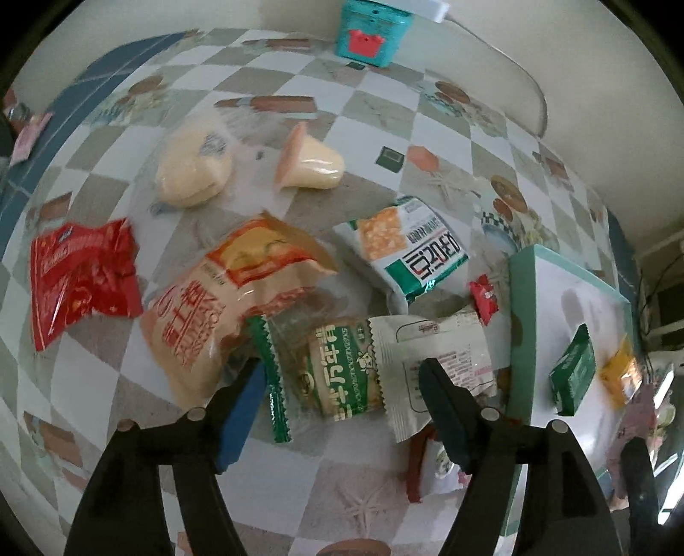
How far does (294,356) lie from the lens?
139 millimetres

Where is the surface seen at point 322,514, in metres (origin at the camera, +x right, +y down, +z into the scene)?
(-0.011, 0.133, 0.117)

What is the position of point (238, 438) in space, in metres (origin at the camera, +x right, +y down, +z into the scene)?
(-0.035, 0.049, 0.075)

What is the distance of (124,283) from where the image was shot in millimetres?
118

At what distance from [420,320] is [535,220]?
20.7 cm

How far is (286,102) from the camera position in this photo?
0.187m

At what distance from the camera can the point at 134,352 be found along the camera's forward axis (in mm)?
119

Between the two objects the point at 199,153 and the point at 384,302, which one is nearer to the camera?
the point at 199,153

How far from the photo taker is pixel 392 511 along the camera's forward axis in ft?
0.408

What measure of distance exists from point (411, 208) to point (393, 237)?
0.026m

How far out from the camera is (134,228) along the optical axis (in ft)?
0.446

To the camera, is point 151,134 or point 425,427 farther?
point 151,134

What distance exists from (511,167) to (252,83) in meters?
0.296

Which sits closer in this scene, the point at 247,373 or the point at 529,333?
the point at 247,373

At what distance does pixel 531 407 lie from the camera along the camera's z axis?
0.128 meters

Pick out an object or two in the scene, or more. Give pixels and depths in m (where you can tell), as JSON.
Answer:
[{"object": "red packet", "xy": [81, 278]}, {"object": "peach roll packet", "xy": [214, 309], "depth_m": 0.100}, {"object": "white packet", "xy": [437, 341], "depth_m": 0.133}, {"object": "green-and-white biscuit packet", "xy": [337, 376]}, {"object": "red candy", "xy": [484, 295], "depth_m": 0.158}, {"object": "cracker packet", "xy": [406, 253], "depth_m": 0.139}]

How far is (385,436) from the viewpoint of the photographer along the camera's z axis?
0.452 feet

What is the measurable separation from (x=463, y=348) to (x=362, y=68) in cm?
31.9
